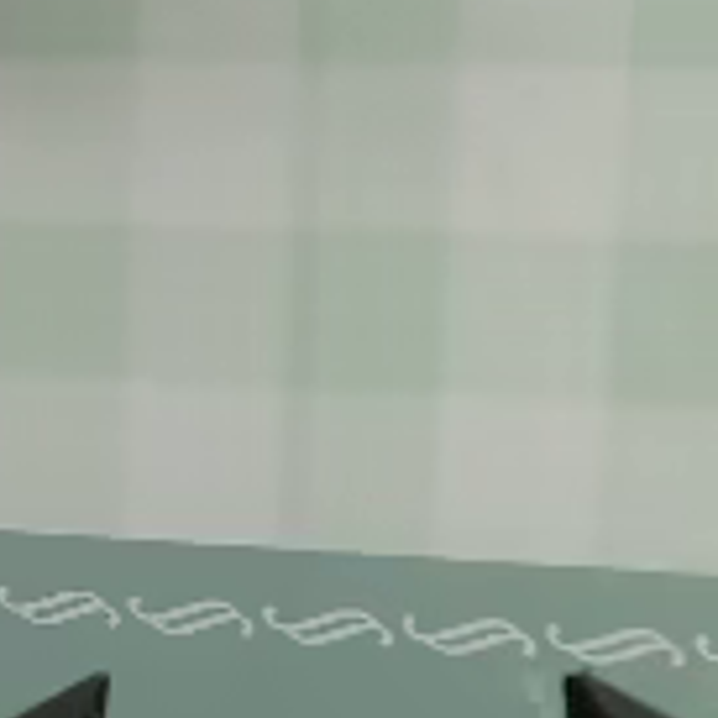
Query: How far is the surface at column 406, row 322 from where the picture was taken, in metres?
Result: 0.305
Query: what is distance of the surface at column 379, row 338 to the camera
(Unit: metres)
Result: 0.305
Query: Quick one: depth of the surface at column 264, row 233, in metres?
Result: 0.309
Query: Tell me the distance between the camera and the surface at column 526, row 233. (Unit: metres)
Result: 0.302
